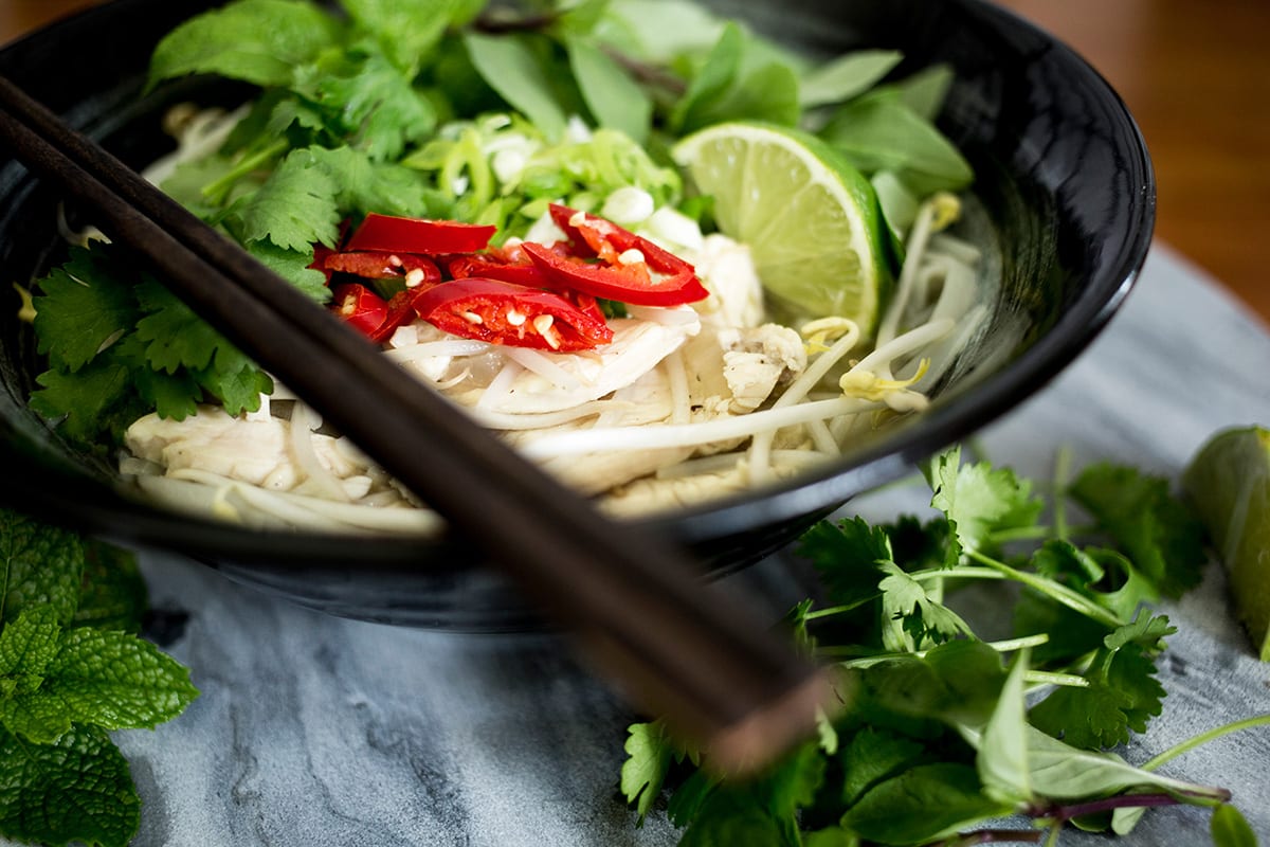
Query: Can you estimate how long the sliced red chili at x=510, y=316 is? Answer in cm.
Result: approximately 3.2 cm
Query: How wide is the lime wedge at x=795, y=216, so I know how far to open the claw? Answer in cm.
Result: approximately 2.3 cm
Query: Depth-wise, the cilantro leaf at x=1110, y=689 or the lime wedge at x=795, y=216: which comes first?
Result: the cilantro leaf
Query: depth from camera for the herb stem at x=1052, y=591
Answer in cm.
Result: approximately 25.4 cm
